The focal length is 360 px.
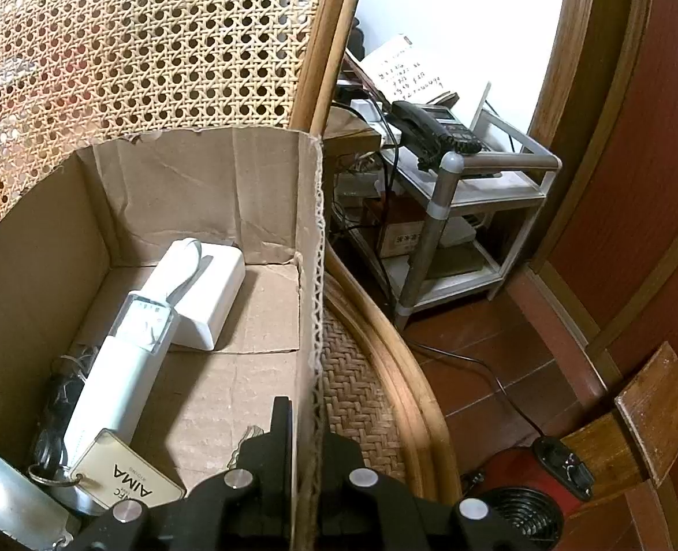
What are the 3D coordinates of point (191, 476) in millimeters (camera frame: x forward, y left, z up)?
(143, 71, -98)

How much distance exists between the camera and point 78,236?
0.188 metres

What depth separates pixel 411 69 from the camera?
73.5 centimetres

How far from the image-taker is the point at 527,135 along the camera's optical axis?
69.7cm

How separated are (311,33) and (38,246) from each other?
22.4cm

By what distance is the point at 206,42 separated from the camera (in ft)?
0.688

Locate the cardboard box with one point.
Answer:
[206, 182]

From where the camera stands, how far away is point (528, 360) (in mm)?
780

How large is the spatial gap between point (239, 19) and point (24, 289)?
0.745 feet

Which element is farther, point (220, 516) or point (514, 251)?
point (514, 251)

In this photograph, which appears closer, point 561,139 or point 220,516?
point 220,516

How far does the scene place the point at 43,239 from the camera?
0.493ft

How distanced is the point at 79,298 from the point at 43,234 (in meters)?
0.058

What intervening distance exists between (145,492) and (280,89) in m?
0.262

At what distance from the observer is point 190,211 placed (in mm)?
220

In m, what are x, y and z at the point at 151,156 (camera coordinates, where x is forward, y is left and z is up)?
(0.192, 0.114, 0.078)

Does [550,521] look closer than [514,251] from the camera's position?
Yes

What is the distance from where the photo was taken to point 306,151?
0.187 metres
